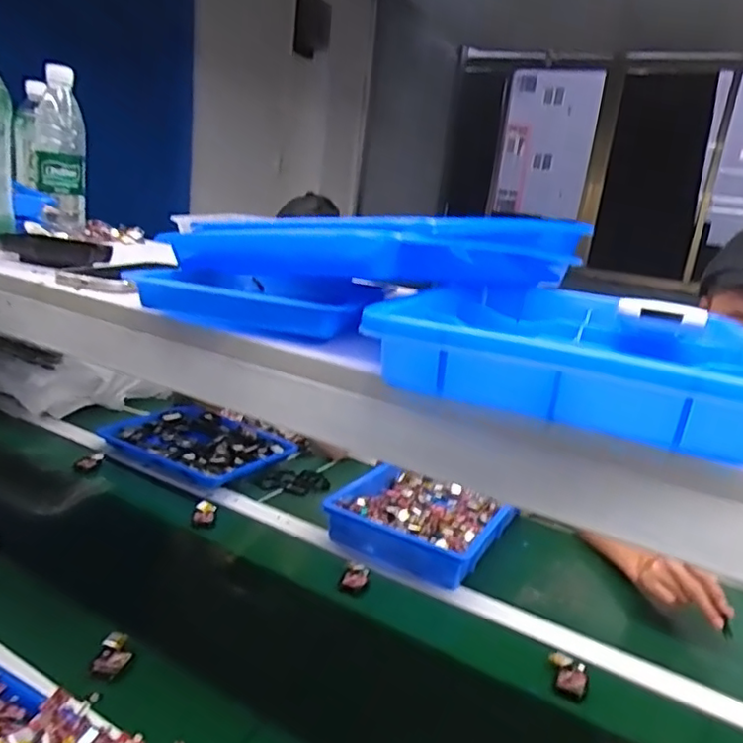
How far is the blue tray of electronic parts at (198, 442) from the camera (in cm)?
123.6
